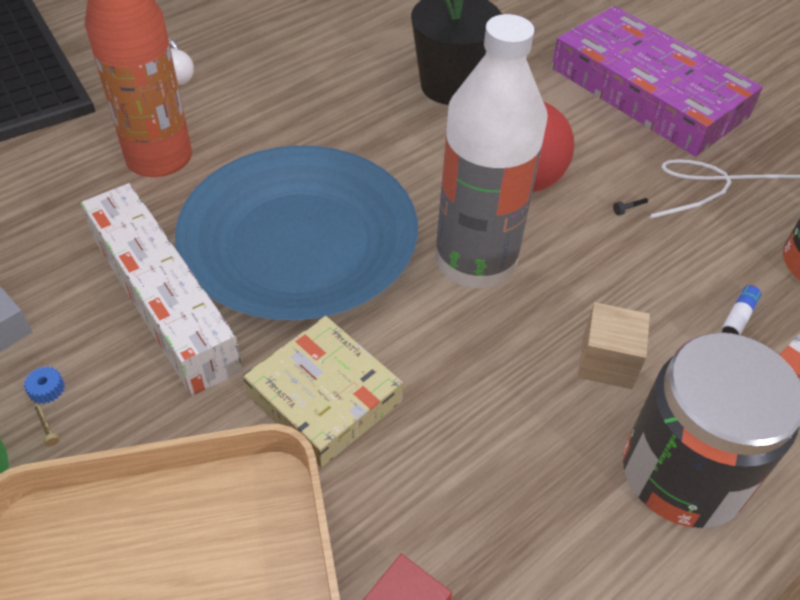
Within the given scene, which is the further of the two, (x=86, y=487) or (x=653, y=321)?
(x=653, y=321)

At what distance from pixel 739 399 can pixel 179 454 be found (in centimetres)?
34.9

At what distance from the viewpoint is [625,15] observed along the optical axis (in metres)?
0.86

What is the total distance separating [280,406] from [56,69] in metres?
0.46

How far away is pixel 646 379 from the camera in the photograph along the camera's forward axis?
2.041ft

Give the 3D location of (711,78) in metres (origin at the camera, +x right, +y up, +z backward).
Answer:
(0.295, 0.210, -0.797)

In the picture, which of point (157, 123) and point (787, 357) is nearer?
point (787, 357)

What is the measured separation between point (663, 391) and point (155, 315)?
0.34 metres

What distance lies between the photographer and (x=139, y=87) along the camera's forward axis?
26.37 inches

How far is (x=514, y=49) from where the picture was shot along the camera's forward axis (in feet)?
1.72

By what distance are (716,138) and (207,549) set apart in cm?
58.1

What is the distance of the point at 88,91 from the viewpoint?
81.7cm

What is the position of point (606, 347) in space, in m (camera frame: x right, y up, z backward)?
(0.145, -0.033, -0.589)

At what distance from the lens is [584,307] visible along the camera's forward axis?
0.66 m

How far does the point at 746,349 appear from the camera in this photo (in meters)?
0.51

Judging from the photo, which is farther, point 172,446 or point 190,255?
point 190,255

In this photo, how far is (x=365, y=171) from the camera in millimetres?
728
